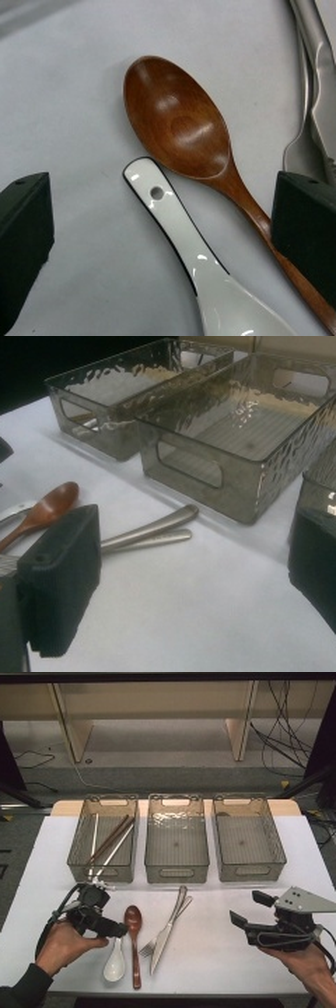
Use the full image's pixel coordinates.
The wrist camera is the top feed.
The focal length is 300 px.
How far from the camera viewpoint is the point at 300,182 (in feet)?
0.300

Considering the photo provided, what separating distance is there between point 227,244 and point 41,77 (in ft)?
0.414

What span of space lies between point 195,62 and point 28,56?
3.44 inches

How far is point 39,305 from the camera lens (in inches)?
5.23

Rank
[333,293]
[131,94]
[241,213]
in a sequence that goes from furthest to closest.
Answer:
[241,213] > [131,94] > [333,293]

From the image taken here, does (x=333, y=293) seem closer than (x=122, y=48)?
Yes

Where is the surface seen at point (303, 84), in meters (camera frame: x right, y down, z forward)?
(0.074, -0.046, 0.176)

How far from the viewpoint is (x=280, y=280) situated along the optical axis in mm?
160

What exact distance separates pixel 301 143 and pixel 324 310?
0.084 meters

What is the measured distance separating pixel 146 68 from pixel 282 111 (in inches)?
3.21

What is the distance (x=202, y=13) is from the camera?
6.78 inches

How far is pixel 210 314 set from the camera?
143mm

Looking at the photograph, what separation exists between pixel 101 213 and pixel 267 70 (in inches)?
4.74

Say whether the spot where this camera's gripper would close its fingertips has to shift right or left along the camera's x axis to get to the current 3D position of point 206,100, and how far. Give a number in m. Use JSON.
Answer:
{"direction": "right", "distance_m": 0.020}

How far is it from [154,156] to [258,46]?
91 millimetres

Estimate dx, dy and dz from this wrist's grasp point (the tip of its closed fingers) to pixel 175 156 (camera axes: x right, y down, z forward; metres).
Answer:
(0.005, -0.013, 0.031)

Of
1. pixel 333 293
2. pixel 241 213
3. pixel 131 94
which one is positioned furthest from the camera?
pixel 241 213

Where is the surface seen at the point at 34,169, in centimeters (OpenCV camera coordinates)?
(-6.4, 0.1, 14.1)

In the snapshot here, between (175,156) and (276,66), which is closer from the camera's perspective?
(175,156)

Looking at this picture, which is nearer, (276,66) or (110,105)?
(110,105)

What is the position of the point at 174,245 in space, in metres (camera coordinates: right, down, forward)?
(0.003, 0.036, 0.140)

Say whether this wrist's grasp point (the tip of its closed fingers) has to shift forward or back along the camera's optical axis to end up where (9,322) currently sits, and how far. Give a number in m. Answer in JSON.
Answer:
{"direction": "back", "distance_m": 0.048}

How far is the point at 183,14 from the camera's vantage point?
0.170 metres

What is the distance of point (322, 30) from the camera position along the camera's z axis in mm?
171

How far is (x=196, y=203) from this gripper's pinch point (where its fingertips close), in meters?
0.046

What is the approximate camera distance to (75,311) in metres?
0.136

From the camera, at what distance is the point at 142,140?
0.143 meters
